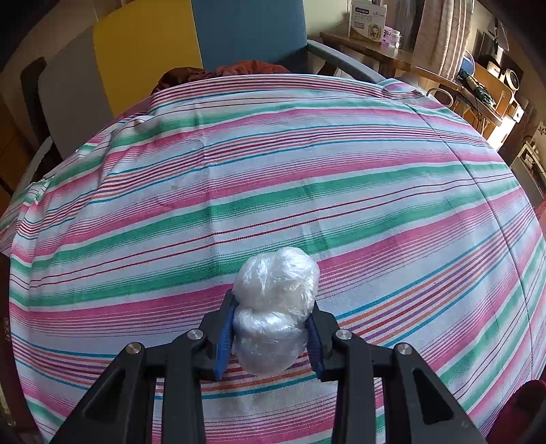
Operator: Can you tell how far the point at (x=173, y=108) is from the camera?
(A) 97.6 centimetres
(B) 44.9 centimetres
(C) 20.7 centimetres
Robot: (C) 20.7 centimetres
Operator: Determine the distance from the point at (x=391, y=251) to the striped tablecloth located at (x=273, y=178).
(A) 11.3 centimetres
(B) 18.7 centimetres
Robot: (A) 11.3 centimetres
Operator: Out of the striped tablecloth located at (x=273, y=178) and the point at (x=314, y=350), which one is the farther away?
(A) the point at (x=314, y=350)
(B) the striped tablecloth located at (x=273, y=178)
Robot: (B) the striped tablecloth located at (x=273, y=178)
Operator: The point at (x=173, y=108) is how far from the point at (x=314, y=350)?
(A) 28.2 centimetres
(B) 57.3 centimetres
Robot: (A) 28.2 centimetres
Operator: How far does the point at (x=96, y=209) sit from the point at (x=365, y=115)?
(A) 34.0 centimetres
(B) 64.5 centimetres
(C) 122.4 centimetres
(D) 232.2 centimetres
Robot: (A) 34.0 centimetres
